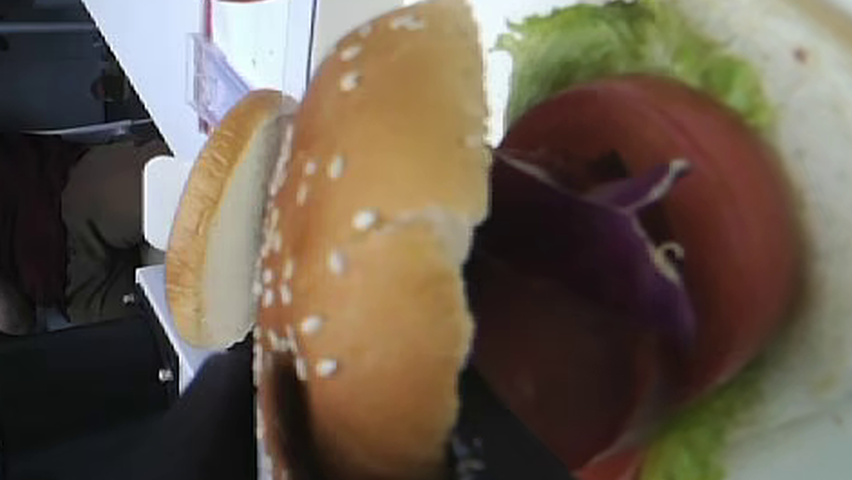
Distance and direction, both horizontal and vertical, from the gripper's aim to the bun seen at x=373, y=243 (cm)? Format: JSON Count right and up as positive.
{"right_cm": 0.3, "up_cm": 3.5}
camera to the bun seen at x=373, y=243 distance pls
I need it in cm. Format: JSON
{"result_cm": 9.1}
